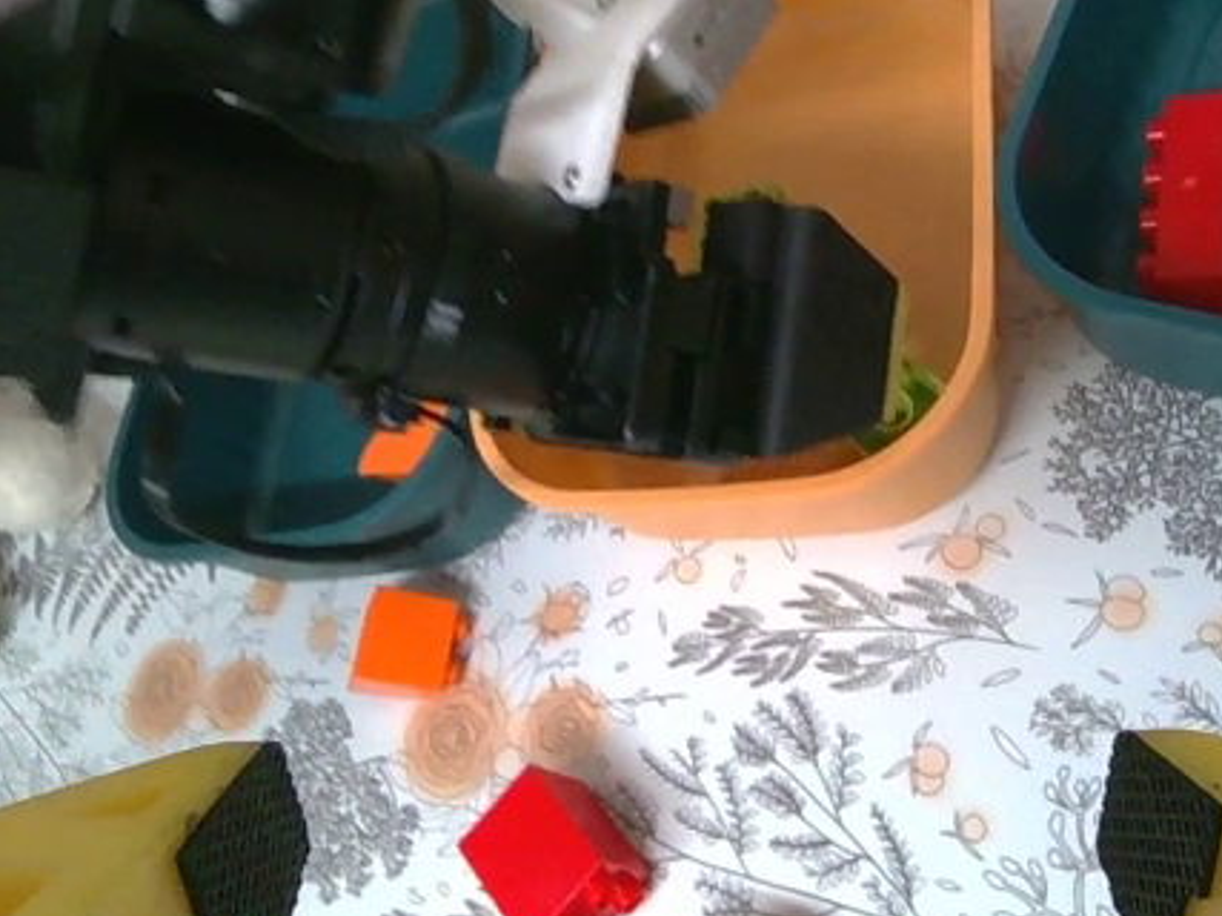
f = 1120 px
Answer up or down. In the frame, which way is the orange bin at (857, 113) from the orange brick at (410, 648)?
up
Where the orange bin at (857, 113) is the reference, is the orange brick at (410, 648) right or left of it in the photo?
left
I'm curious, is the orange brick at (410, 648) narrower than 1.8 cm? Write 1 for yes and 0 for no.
0
